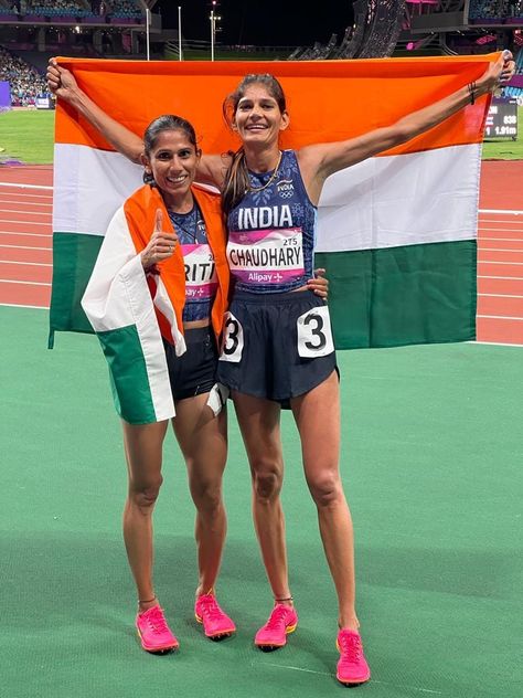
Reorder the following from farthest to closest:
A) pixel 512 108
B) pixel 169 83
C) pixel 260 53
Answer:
pixel 260 53, pixel 512 108, pixel 169 83

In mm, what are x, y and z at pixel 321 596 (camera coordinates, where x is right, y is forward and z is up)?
(259, 4527, -1067)

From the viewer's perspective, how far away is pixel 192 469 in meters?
4.11

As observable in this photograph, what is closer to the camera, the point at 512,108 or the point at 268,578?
the point at 268,578

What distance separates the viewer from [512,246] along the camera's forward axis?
13305 millimetres

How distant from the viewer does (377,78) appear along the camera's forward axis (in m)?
4.53

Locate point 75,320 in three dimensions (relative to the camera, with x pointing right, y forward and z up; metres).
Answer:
(-0.85, 4.80, 0.13)

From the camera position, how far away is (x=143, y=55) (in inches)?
2650

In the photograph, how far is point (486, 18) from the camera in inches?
2426

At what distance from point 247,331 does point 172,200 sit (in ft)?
1.85

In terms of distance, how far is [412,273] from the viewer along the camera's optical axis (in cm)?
480

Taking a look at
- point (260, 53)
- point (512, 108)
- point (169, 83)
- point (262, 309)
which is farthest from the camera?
point (260, 53)

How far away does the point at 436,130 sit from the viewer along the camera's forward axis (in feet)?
15.2

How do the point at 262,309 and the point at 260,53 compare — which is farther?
the point at 260,53

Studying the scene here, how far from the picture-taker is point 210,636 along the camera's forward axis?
416 centimetres

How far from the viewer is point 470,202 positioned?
186 inches

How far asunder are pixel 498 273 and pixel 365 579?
774cm

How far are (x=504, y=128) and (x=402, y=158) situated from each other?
25593mm

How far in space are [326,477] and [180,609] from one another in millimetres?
996

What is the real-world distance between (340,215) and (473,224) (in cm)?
60

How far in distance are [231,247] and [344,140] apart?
76cm

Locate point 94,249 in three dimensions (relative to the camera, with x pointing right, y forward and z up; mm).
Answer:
(-760, 4781, 454)

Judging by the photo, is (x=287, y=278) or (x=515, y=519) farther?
(x=515, y=519)
